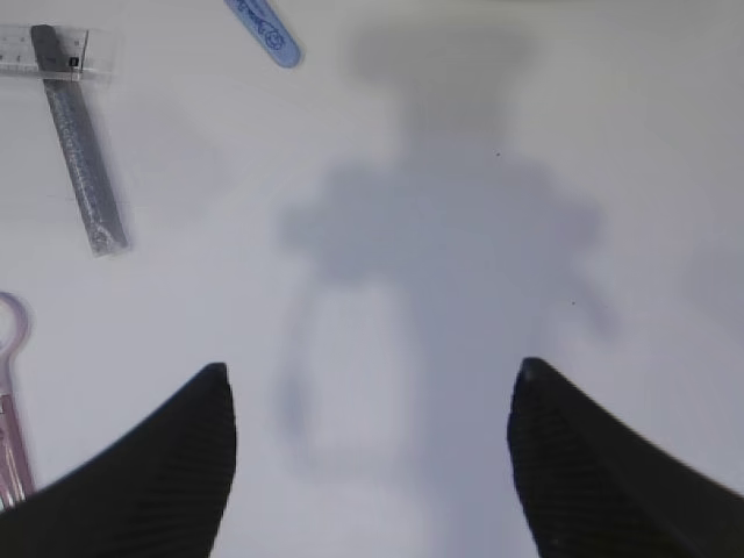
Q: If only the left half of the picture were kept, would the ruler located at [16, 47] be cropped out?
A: No
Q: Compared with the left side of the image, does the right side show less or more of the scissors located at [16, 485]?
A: Less
